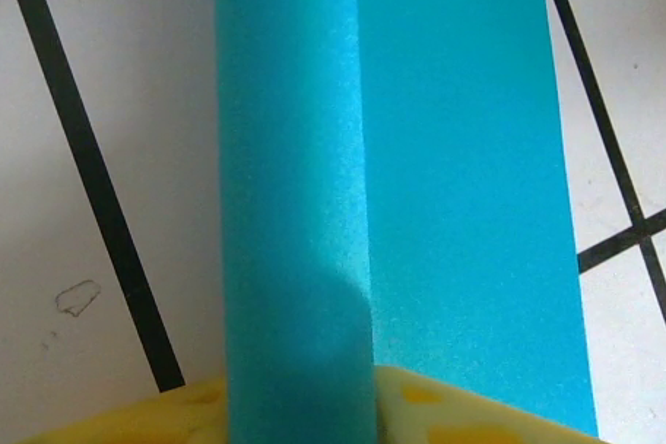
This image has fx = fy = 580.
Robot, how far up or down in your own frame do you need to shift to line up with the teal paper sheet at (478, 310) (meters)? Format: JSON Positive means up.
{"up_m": 0.004}
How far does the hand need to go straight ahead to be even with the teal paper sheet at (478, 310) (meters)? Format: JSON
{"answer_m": 0.016}
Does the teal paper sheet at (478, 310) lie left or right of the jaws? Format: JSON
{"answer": "right"}
